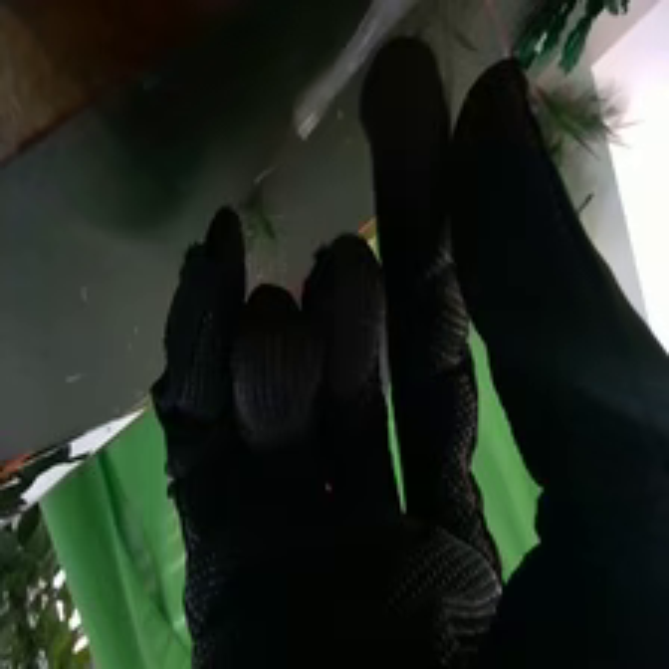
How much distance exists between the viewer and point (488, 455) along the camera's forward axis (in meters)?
1.442

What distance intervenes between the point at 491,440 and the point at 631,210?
1.695 meters

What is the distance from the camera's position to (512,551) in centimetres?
147.6

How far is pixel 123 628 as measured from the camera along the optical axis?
127.0 centimetres

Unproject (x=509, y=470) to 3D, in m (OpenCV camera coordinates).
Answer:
(0.731, 0.332, 1.431)

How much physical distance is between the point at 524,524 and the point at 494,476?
0.174 meters

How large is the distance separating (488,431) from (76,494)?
1634mm

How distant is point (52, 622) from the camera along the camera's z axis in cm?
234.9

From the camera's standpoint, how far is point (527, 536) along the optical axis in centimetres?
144.9

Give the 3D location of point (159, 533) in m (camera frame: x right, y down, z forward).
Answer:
(-0.686, 0.435, 1.291)

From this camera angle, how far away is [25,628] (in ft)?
7.394

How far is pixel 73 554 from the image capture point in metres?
1.246

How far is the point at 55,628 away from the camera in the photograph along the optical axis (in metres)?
2.347

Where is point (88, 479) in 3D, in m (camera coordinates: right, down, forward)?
(-0.938, 0.311, 1.256)

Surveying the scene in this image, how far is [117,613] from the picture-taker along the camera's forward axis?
49.92 inches
